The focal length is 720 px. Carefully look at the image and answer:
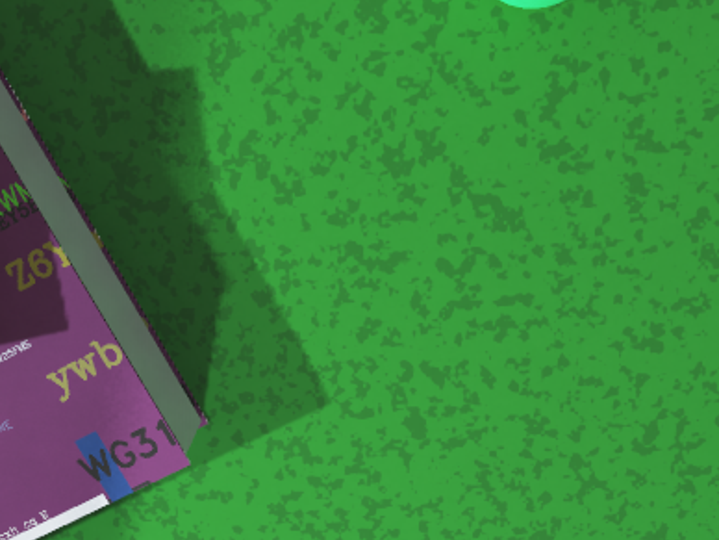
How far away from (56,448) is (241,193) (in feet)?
0.320

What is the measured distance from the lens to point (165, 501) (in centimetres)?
25.1

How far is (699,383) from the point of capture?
0.248 metres

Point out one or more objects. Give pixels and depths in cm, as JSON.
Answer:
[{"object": "book", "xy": [25, 253], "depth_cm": 20.0}]

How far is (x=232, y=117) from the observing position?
22.6cm

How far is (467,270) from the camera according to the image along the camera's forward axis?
0.781 feet

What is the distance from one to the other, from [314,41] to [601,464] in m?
0.169

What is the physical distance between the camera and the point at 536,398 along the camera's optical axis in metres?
0.247

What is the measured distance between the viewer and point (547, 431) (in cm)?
25.0

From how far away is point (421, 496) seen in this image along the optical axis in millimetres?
253

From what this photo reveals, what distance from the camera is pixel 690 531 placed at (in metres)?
0.259

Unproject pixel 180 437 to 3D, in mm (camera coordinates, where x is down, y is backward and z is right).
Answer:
(52, -221, -56)

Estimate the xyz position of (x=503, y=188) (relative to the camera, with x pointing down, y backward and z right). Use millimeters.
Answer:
(-25, -233, 45)
